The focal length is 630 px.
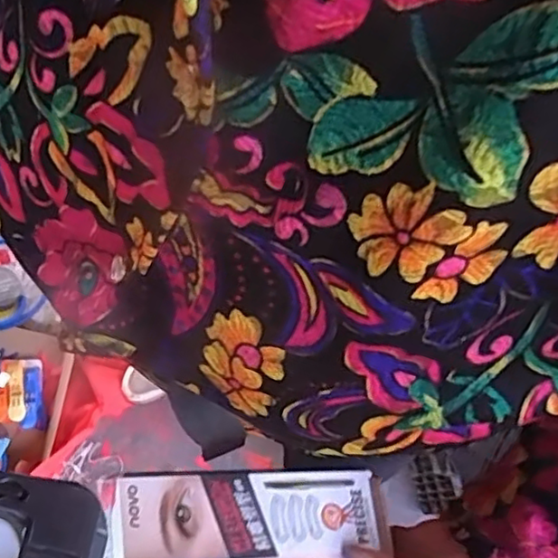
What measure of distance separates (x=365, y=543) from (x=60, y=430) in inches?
36.64

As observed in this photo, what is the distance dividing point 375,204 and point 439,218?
1.9cm

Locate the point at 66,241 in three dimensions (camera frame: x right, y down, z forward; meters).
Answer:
(-0.092, -0.015, 0.266)

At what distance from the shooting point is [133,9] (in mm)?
187

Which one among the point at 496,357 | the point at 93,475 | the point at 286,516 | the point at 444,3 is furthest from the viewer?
the point at 93,475

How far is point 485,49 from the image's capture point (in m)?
0.163

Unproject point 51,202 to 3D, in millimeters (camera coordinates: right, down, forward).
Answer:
(-92, -30, 251)

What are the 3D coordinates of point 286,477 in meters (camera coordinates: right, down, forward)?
(0.004, 0.120, 0.370)

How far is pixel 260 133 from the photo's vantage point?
19.5cm

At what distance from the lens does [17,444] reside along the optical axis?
1.126m

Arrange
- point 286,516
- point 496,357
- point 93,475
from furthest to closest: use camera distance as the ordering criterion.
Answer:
point 93,475 > point 286,516 > point 496,357

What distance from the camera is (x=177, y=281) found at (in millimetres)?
240

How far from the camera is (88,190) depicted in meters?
0.239

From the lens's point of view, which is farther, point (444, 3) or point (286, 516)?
point (286, 516)

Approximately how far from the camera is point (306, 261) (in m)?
0.214

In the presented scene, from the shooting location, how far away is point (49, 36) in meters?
0.212

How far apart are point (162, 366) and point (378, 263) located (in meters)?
0.117

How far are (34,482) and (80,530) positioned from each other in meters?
0.034

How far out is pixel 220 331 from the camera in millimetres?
242

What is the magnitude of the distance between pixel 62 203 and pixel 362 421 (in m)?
0.147

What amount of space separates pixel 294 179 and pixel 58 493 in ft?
0.658
